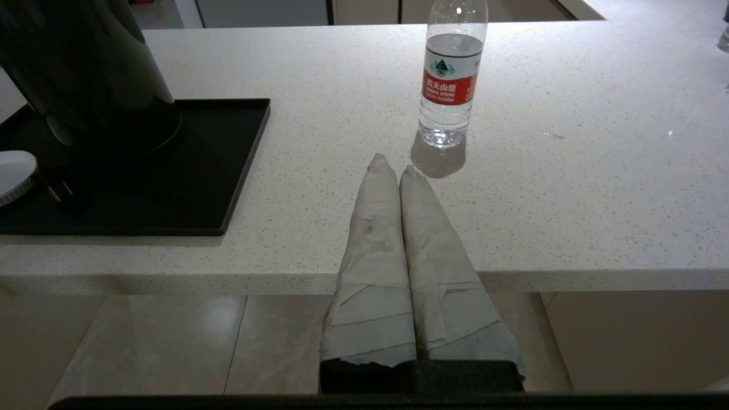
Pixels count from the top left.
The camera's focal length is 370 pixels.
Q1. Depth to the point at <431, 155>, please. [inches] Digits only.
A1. 17.7

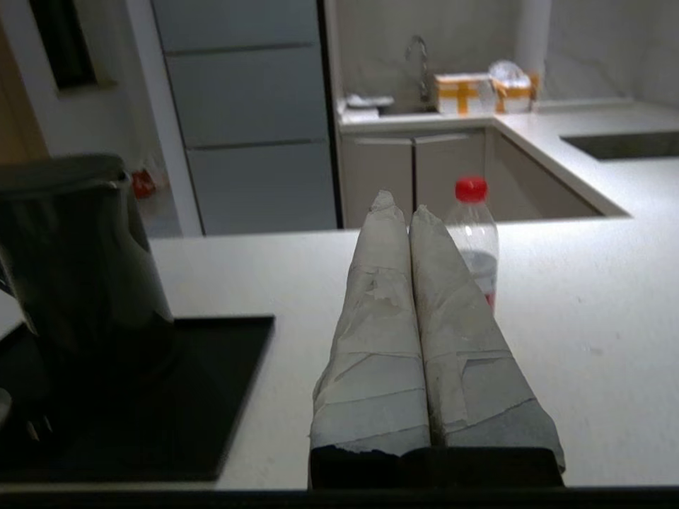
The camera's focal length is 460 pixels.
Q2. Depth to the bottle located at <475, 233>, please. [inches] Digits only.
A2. 17.5

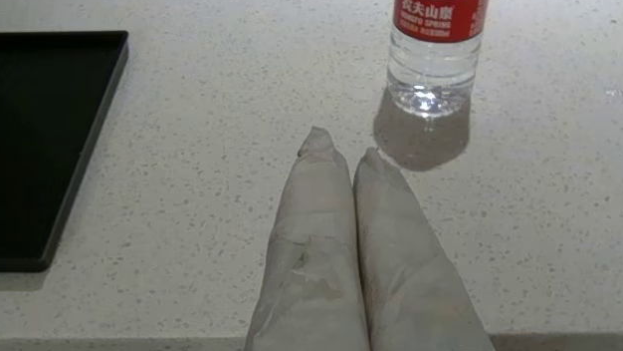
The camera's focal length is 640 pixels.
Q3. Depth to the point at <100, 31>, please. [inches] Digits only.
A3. 20.8

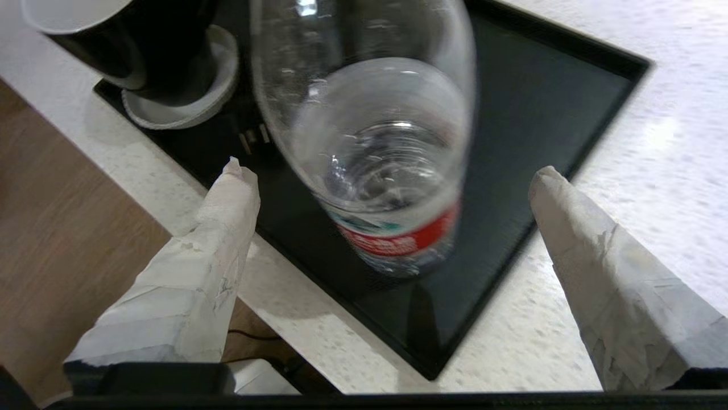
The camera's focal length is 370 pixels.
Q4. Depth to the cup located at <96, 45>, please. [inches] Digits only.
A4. 8.4

